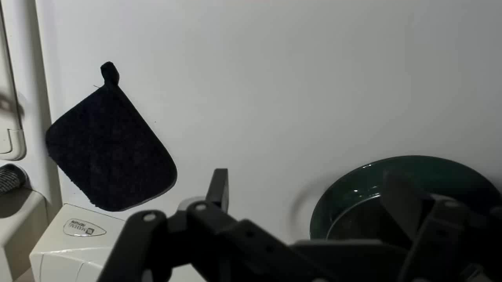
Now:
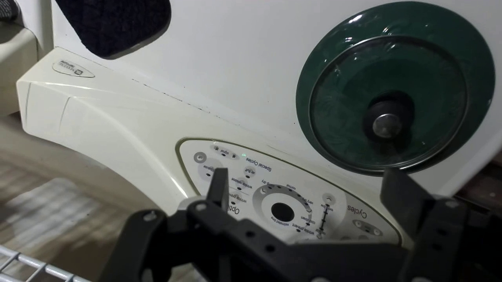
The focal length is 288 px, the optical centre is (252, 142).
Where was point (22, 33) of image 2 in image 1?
[31, 197]
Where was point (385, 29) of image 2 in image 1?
hidden
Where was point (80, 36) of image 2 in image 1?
[89, 197]
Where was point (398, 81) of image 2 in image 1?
hidden
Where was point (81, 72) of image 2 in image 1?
[92, 230]
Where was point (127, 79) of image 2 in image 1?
hidden
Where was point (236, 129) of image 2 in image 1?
hidden
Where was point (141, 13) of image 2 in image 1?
[147, 176]
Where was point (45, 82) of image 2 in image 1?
[58, 251]
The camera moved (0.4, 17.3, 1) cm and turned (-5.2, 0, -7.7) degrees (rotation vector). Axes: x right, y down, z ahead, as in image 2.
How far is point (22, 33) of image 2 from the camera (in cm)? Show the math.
Match in image 1: (31, 197)
Lens distortion: small
Without the rotation = (31, 197) rotated by (5.2, 0, 7.7) degrees = (29, 141)
Shift in y = 141 − 33 = 108 px
Pixels from centre = 141 − 142 = -1 px
Depth = (focal length × move down − pixels from centre × move ahead) ÷ shift = (288 × 17.3 − (-1) × 1) ÷ 108 = (4982.4 − (-1)) ÷ 108 = 4983.4 ÷ 108 = 46.1 cm
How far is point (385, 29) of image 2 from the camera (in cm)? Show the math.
Match in image 1: hidden, so can't triangulate
Depth ≈ 33.4 cm
